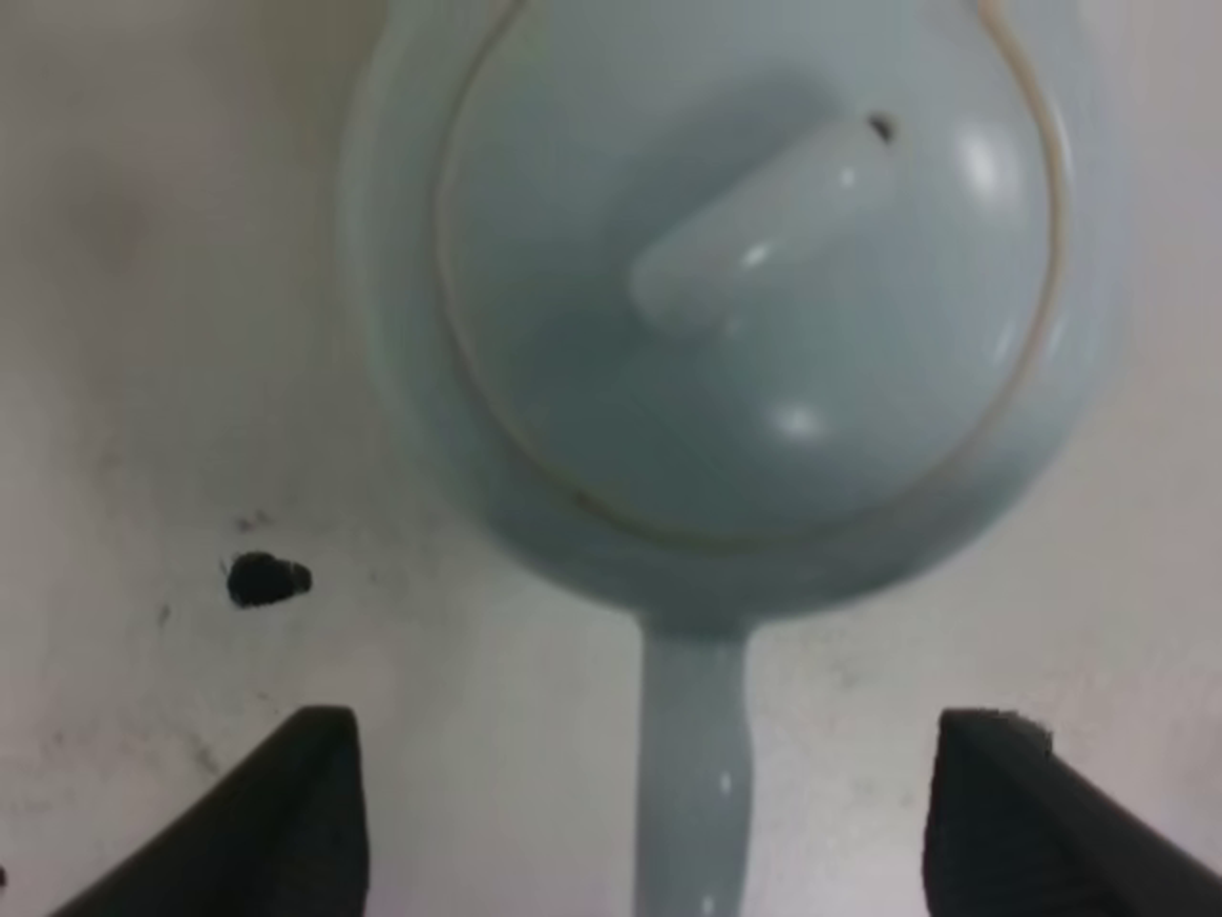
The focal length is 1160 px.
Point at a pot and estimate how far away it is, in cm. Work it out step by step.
Position in the image: (692, 784)
Edges: (419, 458), (1051, 458)
Size in pixels = 1051 - 419 = 632 px
Physical size ≈ 8.9 cm
Depth = focal length * physical size / size in pixels = 1160 * 8.9 / 632 = 16.3 cm
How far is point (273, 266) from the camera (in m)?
0.162
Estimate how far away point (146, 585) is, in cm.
16.8
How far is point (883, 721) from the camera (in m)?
0.172
